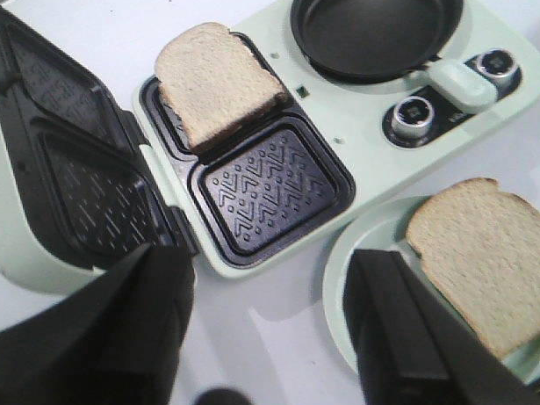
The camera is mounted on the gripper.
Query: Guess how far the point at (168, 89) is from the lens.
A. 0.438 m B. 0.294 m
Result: A
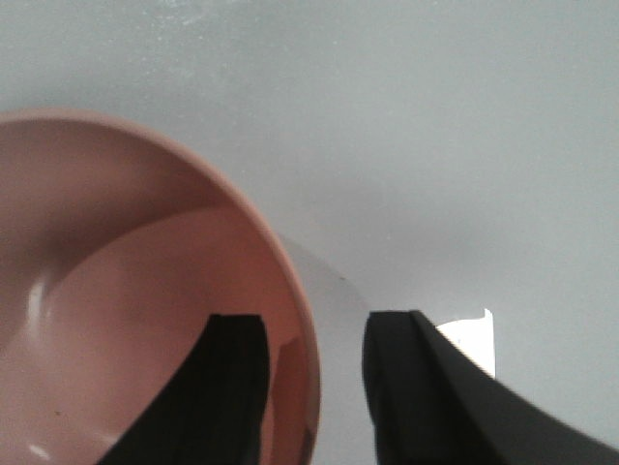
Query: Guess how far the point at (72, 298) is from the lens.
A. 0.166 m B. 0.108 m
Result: A
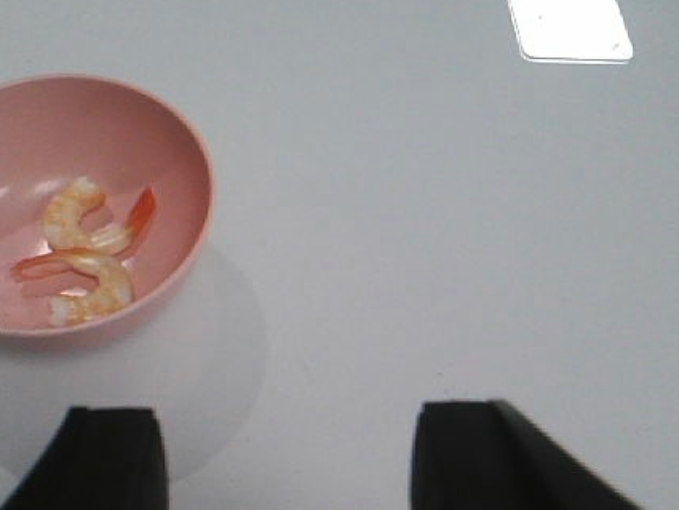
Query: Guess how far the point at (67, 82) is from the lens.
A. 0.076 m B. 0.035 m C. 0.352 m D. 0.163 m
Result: C
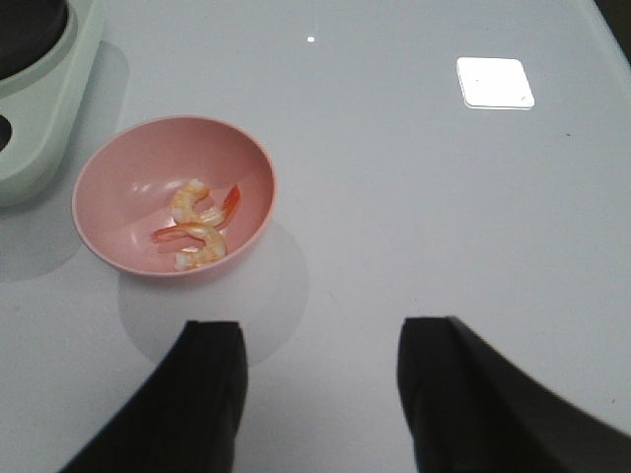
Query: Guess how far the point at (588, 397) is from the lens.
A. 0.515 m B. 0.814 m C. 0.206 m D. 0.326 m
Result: D
